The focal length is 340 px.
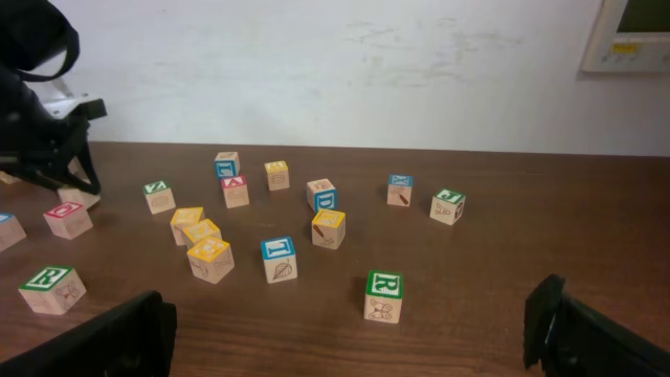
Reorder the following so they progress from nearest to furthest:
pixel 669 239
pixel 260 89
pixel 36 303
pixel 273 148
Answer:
pixel 36 303 < pixel 669 239 < pixel 260 89 < pixel 273 148

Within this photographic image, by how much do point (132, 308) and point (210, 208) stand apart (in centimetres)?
40.0

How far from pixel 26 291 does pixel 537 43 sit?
2.391 feet

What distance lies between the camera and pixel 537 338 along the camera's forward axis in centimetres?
8.6

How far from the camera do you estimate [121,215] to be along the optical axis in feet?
1.46

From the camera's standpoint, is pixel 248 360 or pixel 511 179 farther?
pixel 511 179

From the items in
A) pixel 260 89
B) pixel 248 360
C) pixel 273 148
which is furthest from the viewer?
pixel 273 148

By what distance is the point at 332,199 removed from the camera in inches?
17.58

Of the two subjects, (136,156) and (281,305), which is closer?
(281,305)

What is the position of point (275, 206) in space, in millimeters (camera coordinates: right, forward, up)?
(-77, 464, -26)

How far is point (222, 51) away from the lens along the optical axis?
576mm

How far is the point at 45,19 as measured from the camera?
344 mm

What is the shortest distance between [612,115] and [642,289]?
0.40m

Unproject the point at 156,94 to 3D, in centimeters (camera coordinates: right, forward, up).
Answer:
(-32.4, 62.3, 17.1)

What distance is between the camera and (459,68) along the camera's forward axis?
568mm

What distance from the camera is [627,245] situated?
0.39 meters

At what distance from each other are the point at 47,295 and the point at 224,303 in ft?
0.49

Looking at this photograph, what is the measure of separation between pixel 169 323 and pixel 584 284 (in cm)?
39.1

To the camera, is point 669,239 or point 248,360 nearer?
point 248,360

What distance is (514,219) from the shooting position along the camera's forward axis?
436 millimetres

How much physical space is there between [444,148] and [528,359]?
0.58m

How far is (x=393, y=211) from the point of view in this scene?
453 millimetres

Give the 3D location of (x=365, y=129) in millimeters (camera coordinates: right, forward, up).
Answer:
(62, 625, 107)
